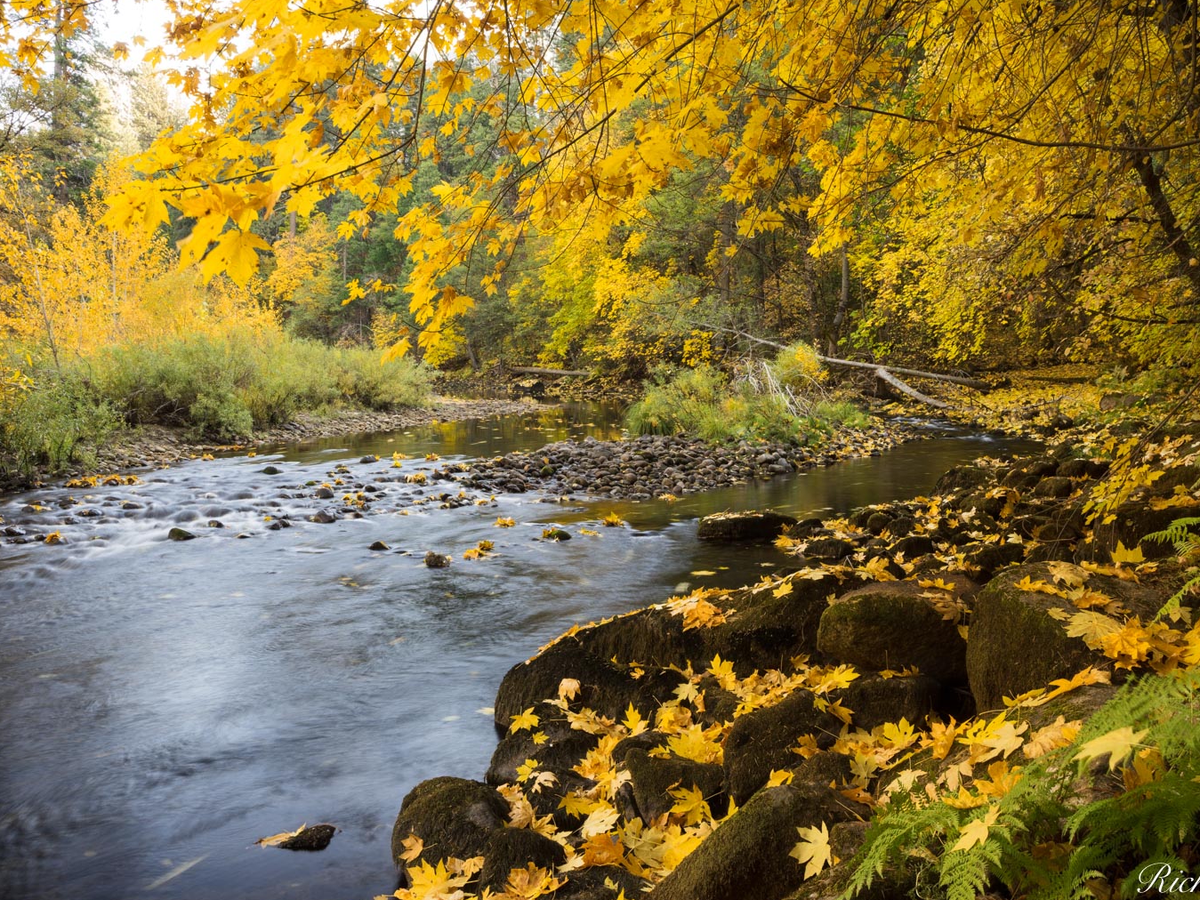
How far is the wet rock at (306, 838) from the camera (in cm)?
385.9
